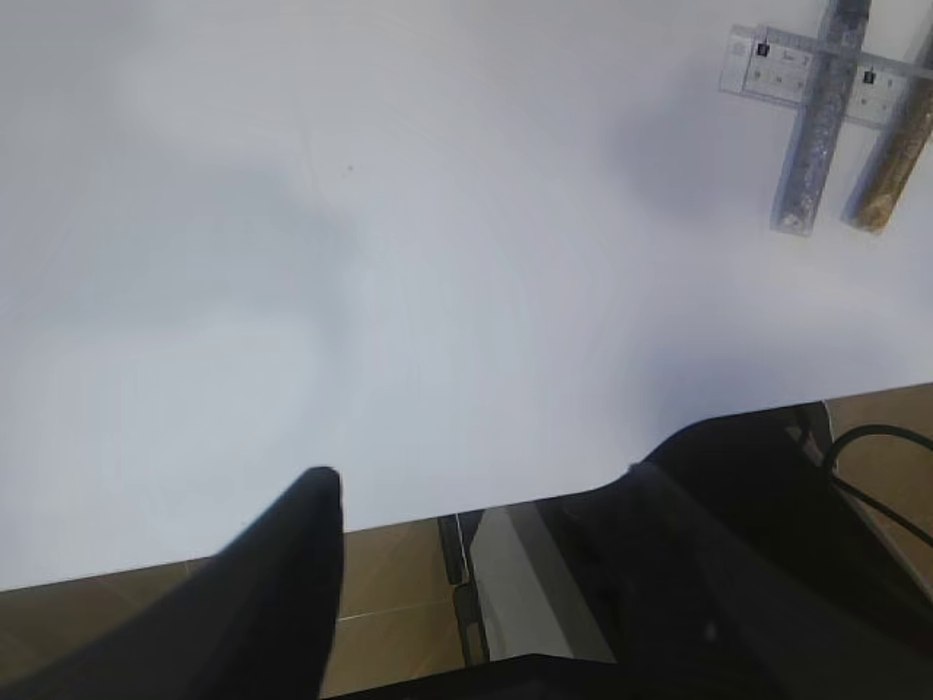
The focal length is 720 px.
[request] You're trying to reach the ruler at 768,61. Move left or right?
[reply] right
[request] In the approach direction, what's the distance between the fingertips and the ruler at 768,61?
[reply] roughly 9.7 inches
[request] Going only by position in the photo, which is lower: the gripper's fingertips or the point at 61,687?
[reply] the point at 61,687
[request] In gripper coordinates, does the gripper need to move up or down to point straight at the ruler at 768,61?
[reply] up
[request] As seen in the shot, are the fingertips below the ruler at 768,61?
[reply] yes
